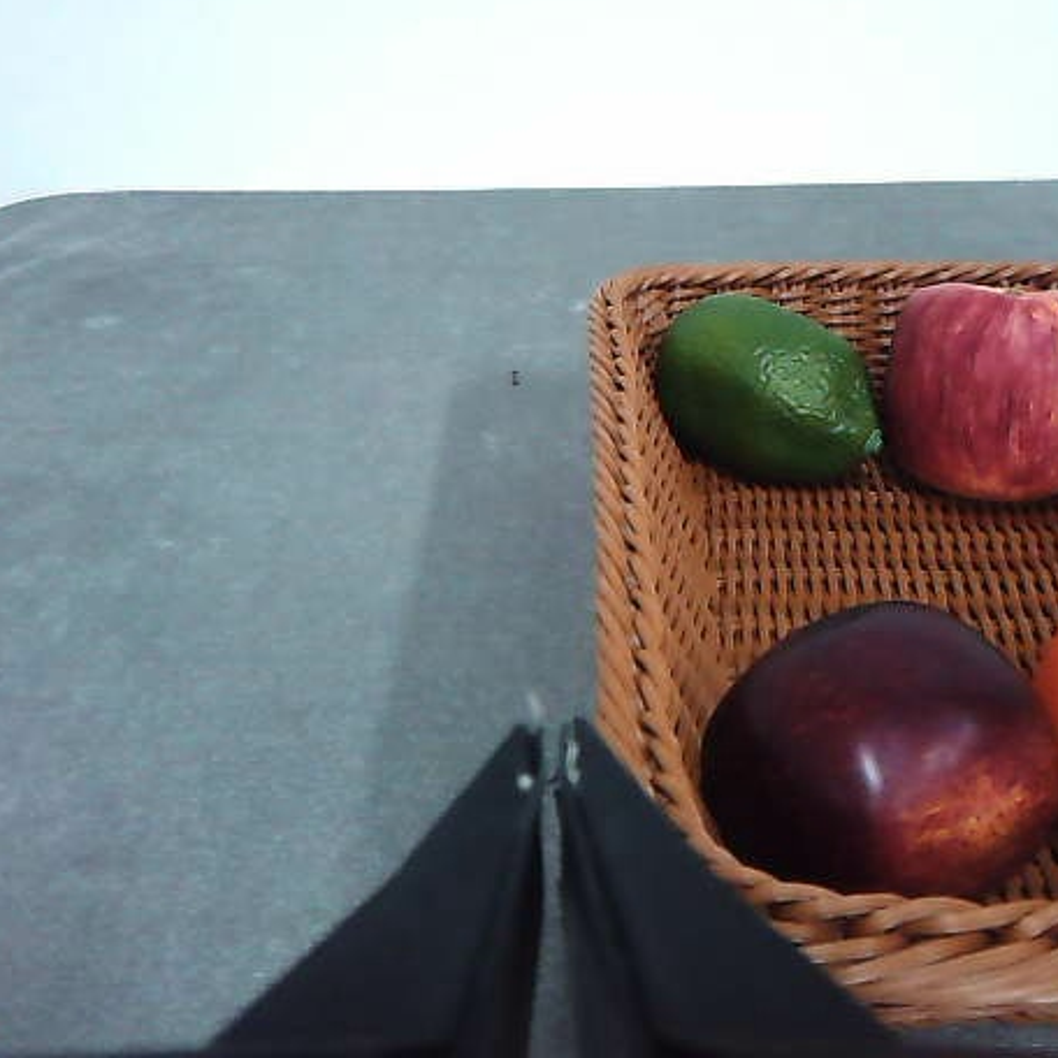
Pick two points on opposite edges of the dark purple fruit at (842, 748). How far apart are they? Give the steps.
True span ≈ 6.8 cm
Edge pixels: (701, 748), (1056, 748)
Span in the image = 1056 - 701 = 355 px
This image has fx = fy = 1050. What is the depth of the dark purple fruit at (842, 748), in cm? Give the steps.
Distance from the camera = focal length × true span / span in the image = 1050 × 6.8 / 355 = 20.1 cm
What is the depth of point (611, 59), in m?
0.67
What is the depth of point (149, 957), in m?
0.23
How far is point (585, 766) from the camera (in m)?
0.11
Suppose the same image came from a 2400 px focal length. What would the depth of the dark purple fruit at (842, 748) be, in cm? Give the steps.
Distance from the camera = focal length × true span / span in the image = 2400 × 6.8 / 355 = 46.0 cm
